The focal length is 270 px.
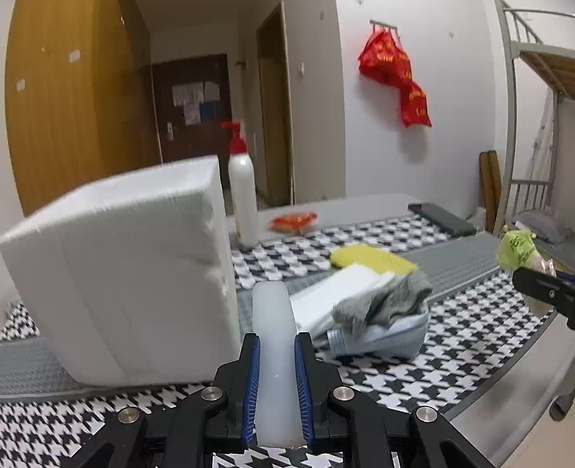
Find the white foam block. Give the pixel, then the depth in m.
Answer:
(119, 281), 0.150 m

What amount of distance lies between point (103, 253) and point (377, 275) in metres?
0.27

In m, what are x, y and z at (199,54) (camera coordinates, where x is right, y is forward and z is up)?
(-1.159, 3.062, 2.544)

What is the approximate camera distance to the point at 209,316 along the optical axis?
0.18m

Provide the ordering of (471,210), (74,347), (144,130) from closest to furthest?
(74,347)
(471,210)
(144,130)

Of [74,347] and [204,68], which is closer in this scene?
[74,347]

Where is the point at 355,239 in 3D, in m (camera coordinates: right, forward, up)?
(0.114, 0.451, -0.007)

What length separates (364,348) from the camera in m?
0.21

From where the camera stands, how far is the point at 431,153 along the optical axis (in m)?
1.62

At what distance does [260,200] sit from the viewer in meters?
3.32

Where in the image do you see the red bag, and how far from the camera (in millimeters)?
(396, 77), 1242 millimeters

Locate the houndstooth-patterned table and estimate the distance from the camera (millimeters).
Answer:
(429,388), 181 millimeters

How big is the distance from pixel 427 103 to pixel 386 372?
1806 mm

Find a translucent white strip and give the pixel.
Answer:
(274, 361)

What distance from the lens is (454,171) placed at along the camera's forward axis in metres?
1.75

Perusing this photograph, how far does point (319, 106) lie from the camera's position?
5.200 ft

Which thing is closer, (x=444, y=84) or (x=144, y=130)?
(x=444, y=84)

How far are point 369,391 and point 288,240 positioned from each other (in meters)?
0.30

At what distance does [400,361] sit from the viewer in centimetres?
21.5

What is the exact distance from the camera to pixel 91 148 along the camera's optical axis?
1065mm

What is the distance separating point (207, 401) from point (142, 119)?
2912 mm
